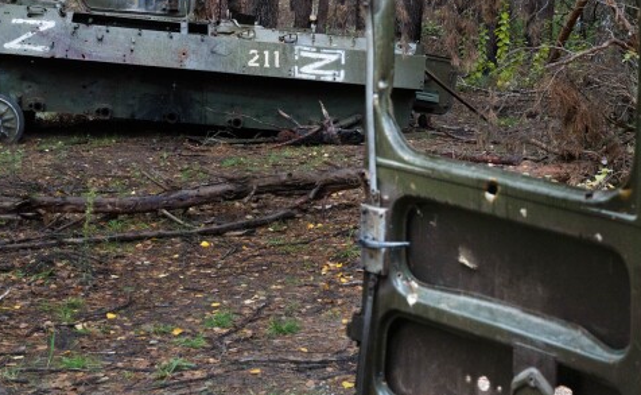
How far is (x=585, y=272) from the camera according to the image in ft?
8.55

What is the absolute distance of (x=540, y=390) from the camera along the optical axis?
8.71 ft

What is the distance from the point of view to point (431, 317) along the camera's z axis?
3030mm

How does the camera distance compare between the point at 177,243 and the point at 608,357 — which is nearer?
the point at 608,357

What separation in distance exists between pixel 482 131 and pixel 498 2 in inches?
266

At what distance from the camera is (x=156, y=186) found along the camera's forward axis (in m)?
10.6

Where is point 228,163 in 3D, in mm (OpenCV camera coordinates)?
(-1010, -373, 11922)

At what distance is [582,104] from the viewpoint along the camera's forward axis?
858 centimetres

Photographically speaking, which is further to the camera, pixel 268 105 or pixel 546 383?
pixel 268 105

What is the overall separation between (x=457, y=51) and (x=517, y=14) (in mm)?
1505

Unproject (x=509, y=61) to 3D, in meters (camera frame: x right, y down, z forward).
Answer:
(2.30, -1.66, 12.90)

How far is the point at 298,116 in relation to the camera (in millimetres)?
14073

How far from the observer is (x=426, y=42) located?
2428cm

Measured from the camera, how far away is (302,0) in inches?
901

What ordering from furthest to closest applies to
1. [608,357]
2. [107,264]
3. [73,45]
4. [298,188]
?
[73,45] → [298,188] → [107,264] → [608,357]

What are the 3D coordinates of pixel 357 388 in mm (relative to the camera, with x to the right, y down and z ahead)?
(115, 589, 3336)

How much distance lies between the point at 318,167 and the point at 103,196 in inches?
111

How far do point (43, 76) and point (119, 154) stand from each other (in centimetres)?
164

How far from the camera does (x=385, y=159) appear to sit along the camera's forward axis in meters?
3.21

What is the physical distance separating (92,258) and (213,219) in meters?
1.52

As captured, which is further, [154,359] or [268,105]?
[268,105]

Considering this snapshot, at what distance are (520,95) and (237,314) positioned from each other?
4.81 metres

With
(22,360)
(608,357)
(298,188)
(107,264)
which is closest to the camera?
(608,357)
